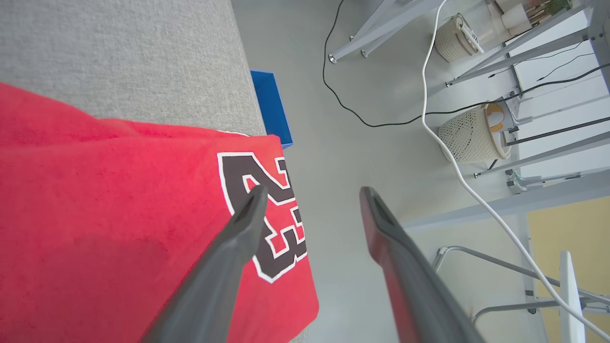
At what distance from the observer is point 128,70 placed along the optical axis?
0.488ft

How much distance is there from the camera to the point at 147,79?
6.11 inches

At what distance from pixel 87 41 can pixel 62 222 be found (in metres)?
0.109

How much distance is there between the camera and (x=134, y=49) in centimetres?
15.5

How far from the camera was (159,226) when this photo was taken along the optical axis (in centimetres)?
14.5

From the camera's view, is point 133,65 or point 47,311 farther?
point 133,65

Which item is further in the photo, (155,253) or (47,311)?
(155,253)

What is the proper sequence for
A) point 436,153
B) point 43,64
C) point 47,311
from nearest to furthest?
point 47,311, point 43,64, point 436,153

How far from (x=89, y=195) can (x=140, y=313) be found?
0.236ft

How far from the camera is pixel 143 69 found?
0.155 metres

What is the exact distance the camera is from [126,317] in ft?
0.406

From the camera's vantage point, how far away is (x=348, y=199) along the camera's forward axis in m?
0.906

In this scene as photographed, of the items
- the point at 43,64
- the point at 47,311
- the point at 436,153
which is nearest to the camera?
the point at 47,311

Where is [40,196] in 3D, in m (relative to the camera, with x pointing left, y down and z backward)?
(0.132, 0.012, -0.112)

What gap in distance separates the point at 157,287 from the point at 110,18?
17.9 cm

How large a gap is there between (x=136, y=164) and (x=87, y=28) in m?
0.092

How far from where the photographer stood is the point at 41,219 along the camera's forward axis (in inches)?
4.32

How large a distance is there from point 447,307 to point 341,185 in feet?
2.829

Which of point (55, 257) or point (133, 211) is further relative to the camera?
point (133, 211)

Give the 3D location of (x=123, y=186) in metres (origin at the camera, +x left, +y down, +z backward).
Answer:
(0.107, 0.009, -0.138)

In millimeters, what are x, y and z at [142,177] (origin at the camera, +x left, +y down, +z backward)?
(101, 4, -145)

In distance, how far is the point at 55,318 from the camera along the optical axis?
0.105m

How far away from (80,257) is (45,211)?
29mm
